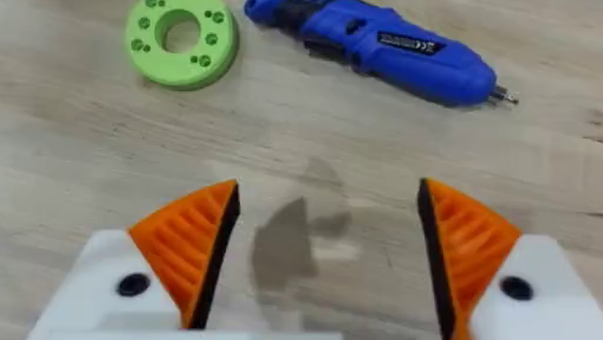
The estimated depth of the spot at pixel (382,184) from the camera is 35.1 cm.
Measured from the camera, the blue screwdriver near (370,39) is 32.3 cm away.
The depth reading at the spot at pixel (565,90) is 35.2 cm.
